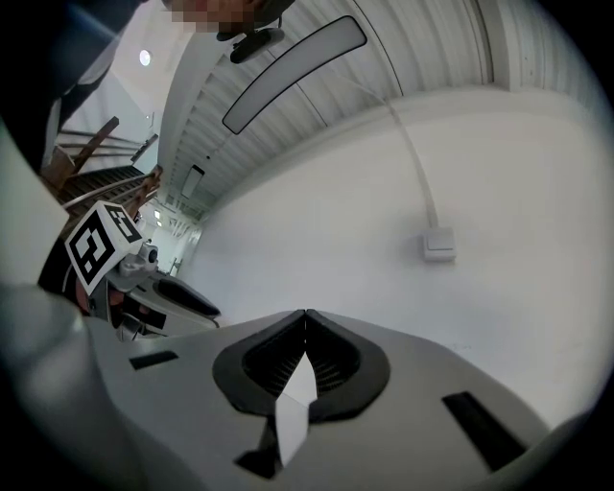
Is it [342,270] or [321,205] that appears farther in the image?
[321,205]

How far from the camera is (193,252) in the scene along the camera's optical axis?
7.158ft

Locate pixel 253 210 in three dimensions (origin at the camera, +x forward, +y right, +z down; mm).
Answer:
(1183, -452, -276)

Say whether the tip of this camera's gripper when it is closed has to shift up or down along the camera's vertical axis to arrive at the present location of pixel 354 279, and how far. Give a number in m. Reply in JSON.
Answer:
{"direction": "down", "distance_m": 0.067}

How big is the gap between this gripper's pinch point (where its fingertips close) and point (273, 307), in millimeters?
572

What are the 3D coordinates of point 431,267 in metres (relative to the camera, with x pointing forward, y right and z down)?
(0.327, 0.346, 0.068)

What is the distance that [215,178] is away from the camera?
2156mm

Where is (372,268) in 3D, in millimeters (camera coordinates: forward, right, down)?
(432, 209, 83)

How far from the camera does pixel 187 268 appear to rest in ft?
6.946

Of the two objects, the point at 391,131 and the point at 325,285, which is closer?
the point at 325,285

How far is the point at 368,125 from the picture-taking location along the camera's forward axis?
758 millimetres

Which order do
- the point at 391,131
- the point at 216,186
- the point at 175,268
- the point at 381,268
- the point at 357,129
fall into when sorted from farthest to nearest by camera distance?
the point at 175,268
the point at 216,186
the point at 357,129
the point at 391,131
the point at 381,268

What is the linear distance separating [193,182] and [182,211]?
7.645 ft

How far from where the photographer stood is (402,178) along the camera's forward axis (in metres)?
0.483

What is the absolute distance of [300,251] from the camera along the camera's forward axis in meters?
0.652

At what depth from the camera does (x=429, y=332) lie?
266 mm

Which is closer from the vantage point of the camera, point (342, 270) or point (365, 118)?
point (342, 270)

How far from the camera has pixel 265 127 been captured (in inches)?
48.16

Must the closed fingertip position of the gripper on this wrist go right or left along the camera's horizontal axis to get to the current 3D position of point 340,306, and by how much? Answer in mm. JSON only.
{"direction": "right", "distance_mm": 116}

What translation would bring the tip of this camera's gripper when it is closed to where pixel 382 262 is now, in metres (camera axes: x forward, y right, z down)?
(0.315, 0.244, 0.008)

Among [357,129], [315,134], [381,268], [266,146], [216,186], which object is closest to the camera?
[381,268]

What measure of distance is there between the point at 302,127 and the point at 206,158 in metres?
1.560

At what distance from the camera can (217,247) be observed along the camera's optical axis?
1.404 meters

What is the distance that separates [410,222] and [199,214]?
449.3 cm

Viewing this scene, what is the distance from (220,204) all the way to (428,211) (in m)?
2.756

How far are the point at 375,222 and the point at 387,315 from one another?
310 mm

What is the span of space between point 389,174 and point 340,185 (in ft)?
0.768
